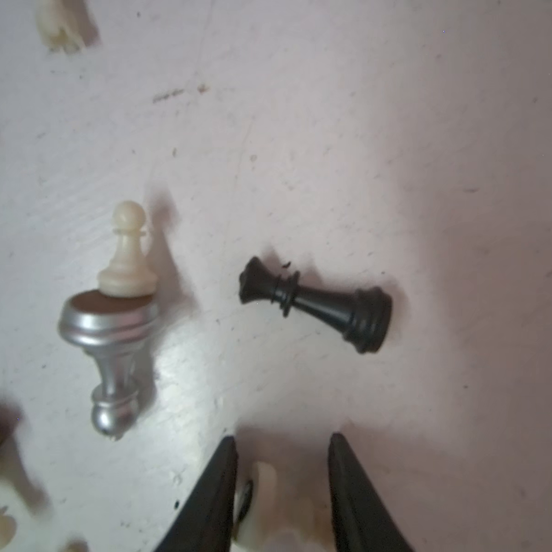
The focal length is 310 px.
<question>does the gripper need to shift left to line up with the white pawn near <127, 278></question>
<answer>Yes.</answer>
<question>How far does the hand have to reach forward to get level with the white pawn near <127, 278>?</question>
<answer>0.5 inches.</answer>
<question>To have my jaws aim straight at the white pawn near <127, 278>, which way in my camera view: up or down?</question>
<answer>Up.</answer>
